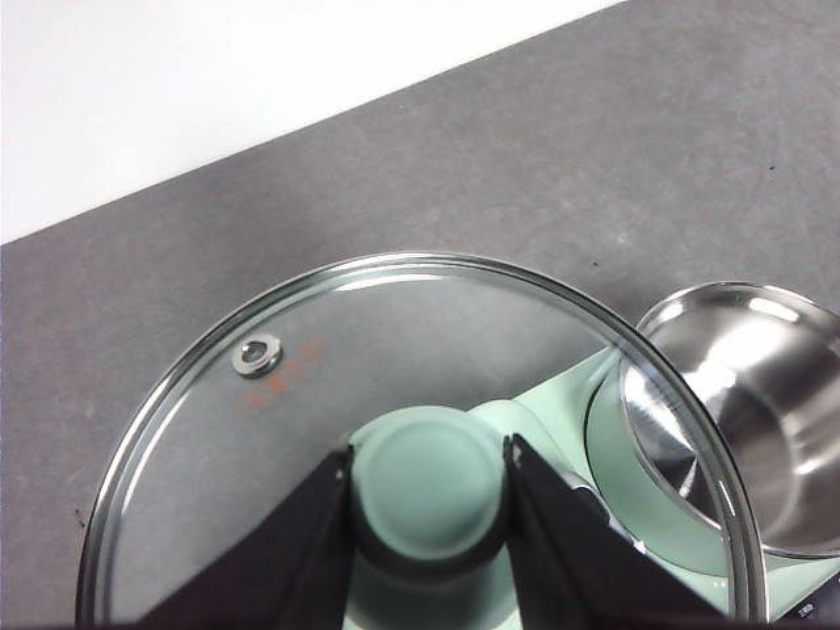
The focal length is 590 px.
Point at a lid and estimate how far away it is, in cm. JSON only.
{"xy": [334, 374], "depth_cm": 16.6}
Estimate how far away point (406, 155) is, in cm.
60.2
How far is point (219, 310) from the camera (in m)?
0.510
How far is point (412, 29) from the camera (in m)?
0.595
